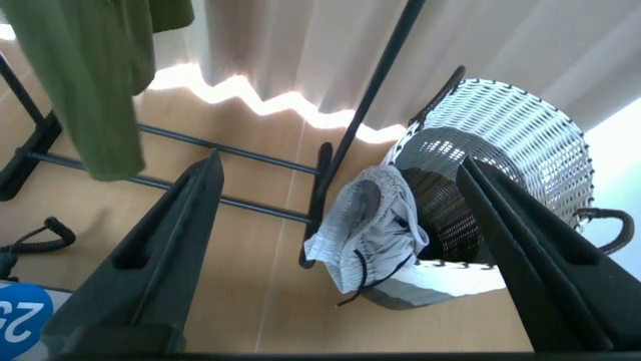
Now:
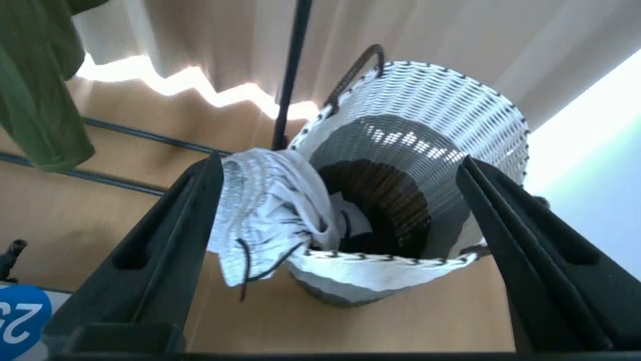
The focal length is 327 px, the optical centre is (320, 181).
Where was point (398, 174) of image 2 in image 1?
[444, 182]
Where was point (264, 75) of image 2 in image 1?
[309, 85]
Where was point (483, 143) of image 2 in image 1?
[537, 155]
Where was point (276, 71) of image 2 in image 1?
[322, 81]
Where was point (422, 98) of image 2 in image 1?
[481, 112]
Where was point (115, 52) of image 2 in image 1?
[166, 60]
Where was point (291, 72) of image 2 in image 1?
[372, 87]
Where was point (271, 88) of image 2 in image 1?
[316, 98]
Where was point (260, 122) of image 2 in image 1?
[304, 130]
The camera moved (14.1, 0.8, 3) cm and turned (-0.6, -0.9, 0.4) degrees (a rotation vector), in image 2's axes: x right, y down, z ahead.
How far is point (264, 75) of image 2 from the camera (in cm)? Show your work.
In image 1: (309, 85)
Lens distortion: small
With the camera's turn undone = (309, 85) rotated by (0.6, 0.9, -0.4) degrees = (313, 81)
Shift in x = 313 - 264 = 49 px
Pixels from centre = 313 - 320 = -7 px
Depth = (focal length * move right - pixels from centre * move ahead) / shift = (327 * 14.1 - (-7) * 3) / 49 = (4610.7 - (-21)) / 49 = 4631.7 / 49 = 94.5 cm
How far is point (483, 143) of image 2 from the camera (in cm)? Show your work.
In image 1: (537, 155)
Lens distortion: small
With the camera's turn undone = (537, 155) rotated by (0.6, 0.9, -0.4) degrees = (544, 150)
Shift in x = 544 - 483 = 61 px
Pixels from centre = 544 - 320 = 224 px
Depth = (focal length * move right - pixels from centre * move ahead) / shift = (327 * 14.1 - 224 * 3) / 61 = (4610.7 - 672) / 61 = 3938.7 / 61 = 64.6 cm
